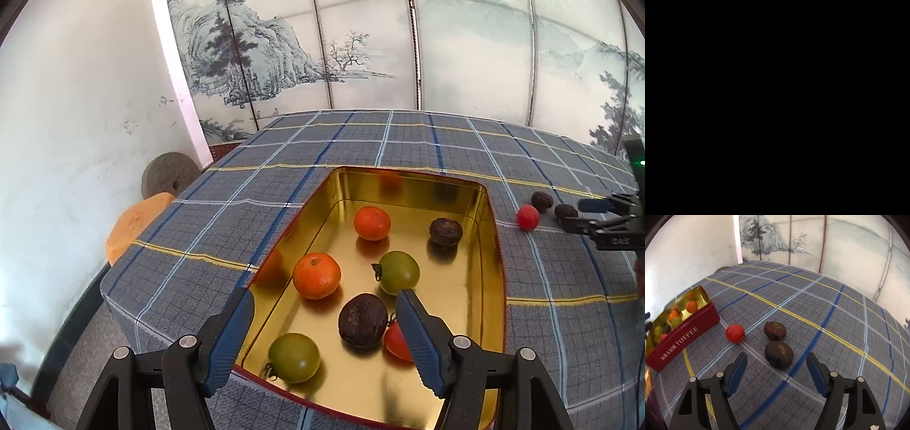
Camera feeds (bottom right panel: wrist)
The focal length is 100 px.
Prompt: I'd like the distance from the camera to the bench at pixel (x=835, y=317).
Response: The depth is 20.4 cm.

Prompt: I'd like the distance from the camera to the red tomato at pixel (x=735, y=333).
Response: The depth is 14.7 cm.

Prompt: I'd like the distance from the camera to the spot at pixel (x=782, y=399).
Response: The depth is 10.4 cm.

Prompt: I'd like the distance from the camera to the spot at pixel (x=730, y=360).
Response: The depth is 13.9 cm.

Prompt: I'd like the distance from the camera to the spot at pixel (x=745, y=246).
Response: The depth is 121.2 cm.

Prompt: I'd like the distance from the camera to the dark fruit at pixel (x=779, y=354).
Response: The depth is 11.8 cm.

